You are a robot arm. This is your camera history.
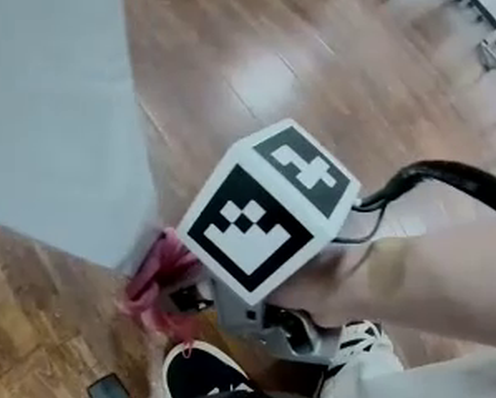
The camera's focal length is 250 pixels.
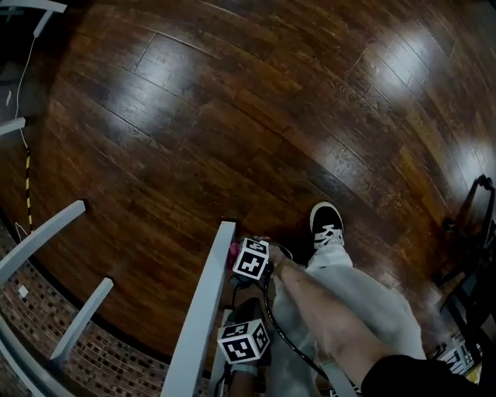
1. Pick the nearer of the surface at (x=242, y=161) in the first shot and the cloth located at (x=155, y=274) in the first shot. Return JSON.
{"value": "surface at (x=242, y=161) in the first shot"}
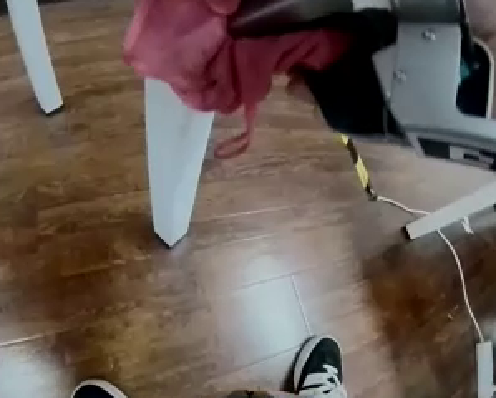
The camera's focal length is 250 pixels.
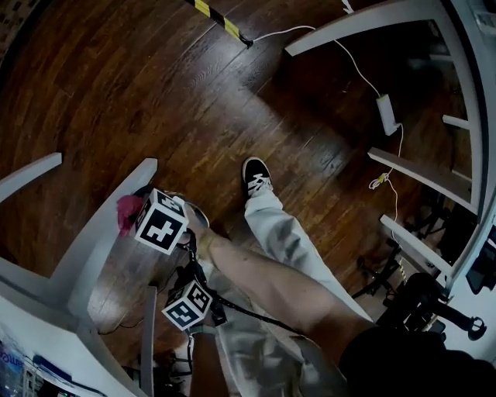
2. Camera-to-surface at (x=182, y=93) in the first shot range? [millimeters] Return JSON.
{"value_mm": 473}
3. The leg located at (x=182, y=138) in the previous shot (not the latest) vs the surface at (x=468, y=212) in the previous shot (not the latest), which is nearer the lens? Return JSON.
{"value": "leg located at (x=182, y=138) in the previous shot (not the latest)"}
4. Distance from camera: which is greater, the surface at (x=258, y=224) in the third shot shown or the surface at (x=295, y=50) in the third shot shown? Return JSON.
{"value": "surface at (x=258, y=224) in the third shot shown"}
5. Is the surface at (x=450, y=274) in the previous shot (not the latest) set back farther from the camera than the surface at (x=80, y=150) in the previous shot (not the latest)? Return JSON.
{"value": true}
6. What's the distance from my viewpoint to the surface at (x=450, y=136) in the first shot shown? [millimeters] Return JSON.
{"value_mm": 699}
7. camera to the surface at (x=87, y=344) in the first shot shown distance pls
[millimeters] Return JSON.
{"value_mm": 276}
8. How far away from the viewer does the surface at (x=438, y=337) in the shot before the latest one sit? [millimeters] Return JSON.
{"value_mm": 615}
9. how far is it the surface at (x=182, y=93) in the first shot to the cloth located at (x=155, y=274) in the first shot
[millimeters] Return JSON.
{"value_mm": 380}
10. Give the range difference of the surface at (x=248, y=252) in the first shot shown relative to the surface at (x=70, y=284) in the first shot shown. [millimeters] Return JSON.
{"value_mm": -173}
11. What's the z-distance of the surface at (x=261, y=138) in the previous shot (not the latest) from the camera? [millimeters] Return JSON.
{"value_mm": 747}
